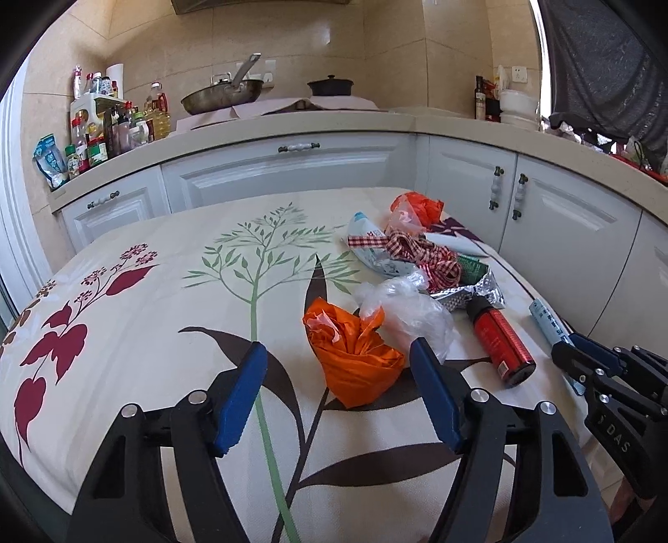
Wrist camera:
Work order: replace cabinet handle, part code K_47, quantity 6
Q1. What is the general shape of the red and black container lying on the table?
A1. It is roughly a cylinder.

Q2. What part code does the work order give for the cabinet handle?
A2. The part code given is K_47.

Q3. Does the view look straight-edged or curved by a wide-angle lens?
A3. It looks curved, as if taken through a wide-angle lens.

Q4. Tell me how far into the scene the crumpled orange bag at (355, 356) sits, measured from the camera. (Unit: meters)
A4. 0.115

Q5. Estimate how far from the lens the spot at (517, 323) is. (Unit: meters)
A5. 0.169

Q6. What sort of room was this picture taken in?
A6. It was taken in a kitchen.

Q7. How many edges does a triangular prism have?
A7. A triangular prism has nine edges.

